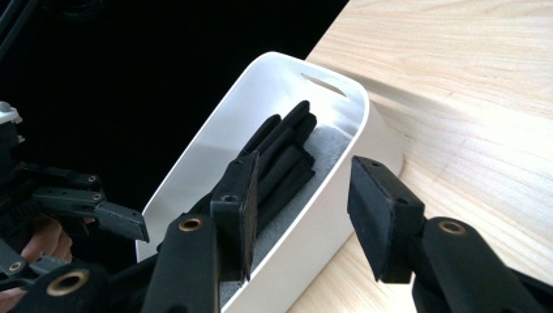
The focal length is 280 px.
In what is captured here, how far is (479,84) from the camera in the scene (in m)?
0.25

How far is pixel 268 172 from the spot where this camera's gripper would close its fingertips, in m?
0.13

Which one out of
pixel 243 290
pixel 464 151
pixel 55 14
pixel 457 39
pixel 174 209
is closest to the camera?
pixel 243 290

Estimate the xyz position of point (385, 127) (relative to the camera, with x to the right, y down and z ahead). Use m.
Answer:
(0.085, -0.023, 0.221)

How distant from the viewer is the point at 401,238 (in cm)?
7.2

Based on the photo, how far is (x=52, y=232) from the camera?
231mm

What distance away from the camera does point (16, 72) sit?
671mm

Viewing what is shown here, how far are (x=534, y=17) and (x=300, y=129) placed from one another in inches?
8.71

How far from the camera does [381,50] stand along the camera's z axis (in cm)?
34.4

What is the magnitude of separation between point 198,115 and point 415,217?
932 mm

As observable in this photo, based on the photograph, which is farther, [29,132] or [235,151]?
[29,132]

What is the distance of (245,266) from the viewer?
2.96 inches

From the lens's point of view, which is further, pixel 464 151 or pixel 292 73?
pixel 292 73

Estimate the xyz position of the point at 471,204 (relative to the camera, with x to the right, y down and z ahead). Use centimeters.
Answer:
(14.8, 3.6, 21.3)

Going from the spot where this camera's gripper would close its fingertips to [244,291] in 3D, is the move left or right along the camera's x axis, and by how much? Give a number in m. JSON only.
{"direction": "left", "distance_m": 0.031}

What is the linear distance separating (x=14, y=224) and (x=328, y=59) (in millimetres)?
380

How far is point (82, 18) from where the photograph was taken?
0.71 m

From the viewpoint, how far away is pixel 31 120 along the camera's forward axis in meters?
0.74

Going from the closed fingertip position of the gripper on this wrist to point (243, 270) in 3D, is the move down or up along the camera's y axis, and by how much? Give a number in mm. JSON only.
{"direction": "down", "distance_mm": 24}

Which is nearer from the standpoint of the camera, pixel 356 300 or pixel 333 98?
pixel 356 300

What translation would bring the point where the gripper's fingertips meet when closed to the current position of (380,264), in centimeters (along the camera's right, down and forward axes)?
(1.9, 2.3, -3.6)

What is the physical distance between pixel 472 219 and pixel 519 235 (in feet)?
0.09

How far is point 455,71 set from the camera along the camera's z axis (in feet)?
0.88

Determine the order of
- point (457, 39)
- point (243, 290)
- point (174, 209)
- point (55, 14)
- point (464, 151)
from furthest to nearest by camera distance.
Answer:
point (55, 14) → point (174, 209) → point (457, 39) → point (464, 151) → point (243, 290)

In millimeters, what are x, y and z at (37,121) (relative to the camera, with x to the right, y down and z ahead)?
(-634, -92, 746)

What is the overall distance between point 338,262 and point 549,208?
0.518ft

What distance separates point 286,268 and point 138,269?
168mm
